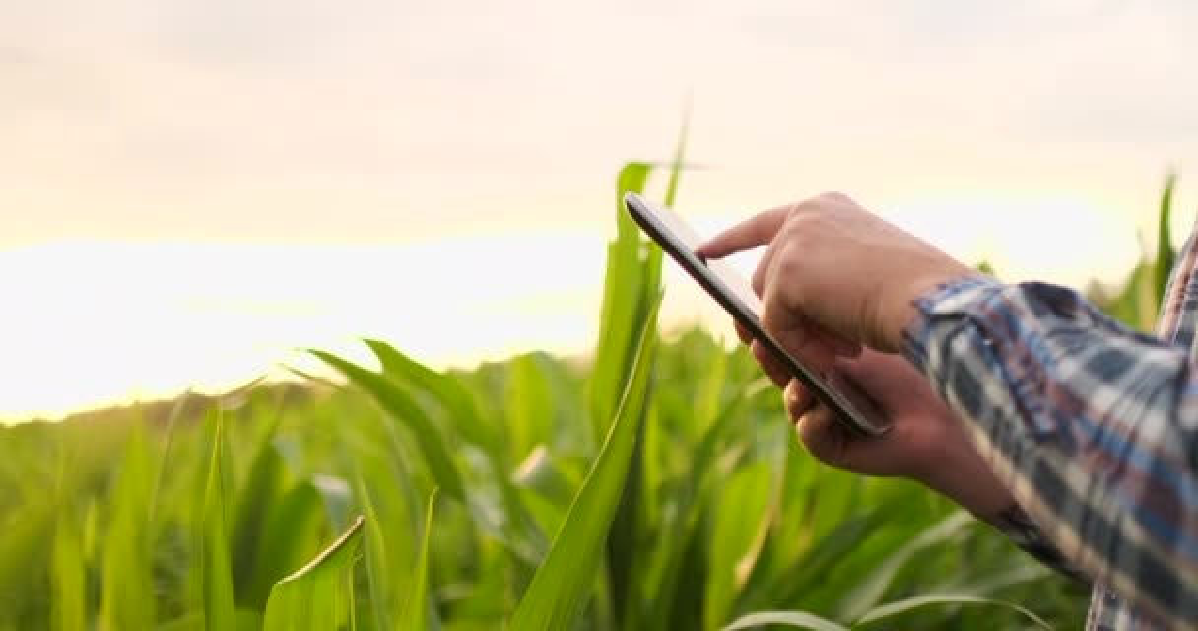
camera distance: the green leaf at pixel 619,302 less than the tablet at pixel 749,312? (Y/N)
N
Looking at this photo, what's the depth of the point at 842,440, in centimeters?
146 cm
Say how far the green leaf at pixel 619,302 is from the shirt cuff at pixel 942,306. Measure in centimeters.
48 cm
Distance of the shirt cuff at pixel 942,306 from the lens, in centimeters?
110 cm
